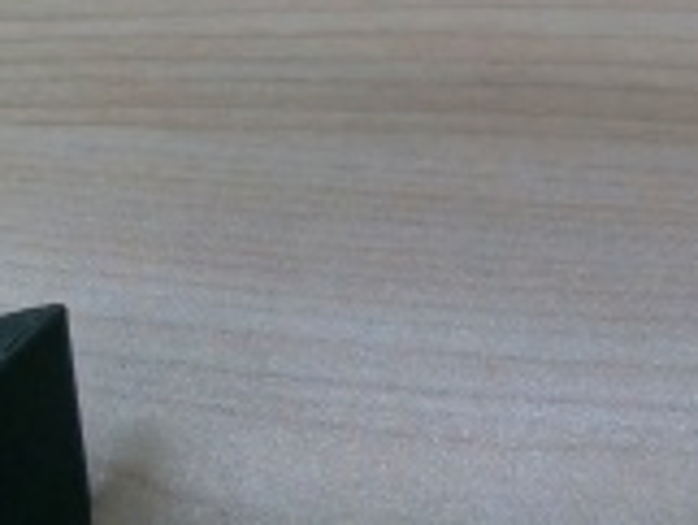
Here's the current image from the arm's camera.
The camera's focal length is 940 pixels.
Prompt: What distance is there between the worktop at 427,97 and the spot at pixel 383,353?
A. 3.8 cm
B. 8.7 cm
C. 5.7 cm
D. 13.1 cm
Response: A

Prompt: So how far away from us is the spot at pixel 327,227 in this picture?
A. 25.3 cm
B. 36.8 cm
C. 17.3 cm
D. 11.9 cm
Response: D

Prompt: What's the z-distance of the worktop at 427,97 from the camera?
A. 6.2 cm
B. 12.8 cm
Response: B

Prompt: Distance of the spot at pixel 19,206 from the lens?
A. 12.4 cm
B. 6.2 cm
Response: A

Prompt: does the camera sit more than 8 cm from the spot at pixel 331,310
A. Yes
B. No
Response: A

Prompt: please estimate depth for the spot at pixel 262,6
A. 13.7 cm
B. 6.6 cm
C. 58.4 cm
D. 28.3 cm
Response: A

